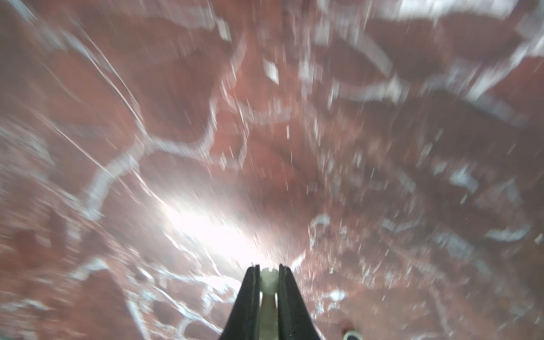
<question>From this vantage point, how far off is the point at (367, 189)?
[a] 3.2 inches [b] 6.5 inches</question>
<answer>[b] 6.5 inches</answer>
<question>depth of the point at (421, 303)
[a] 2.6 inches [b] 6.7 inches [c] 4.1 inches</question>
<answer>[b] 6.7 inches</answer>
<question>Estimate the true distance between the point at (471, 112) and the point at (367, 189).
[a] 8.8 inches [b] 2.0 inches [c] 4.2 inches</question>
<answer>[c] 4.2 inches</answer>
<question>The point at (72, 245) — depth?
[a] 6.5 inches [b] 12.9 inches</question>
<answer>[a] 6.5 inches</answer>
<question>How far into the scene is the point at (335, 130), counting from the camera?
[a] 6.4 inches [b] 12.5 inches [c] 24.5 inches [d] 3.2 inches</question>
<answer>[a] 6.4 inches</answer>
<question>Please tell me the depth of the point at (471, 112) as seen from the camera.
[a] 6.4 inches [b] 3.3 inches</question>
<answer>[a] 6.4 inches</answer>
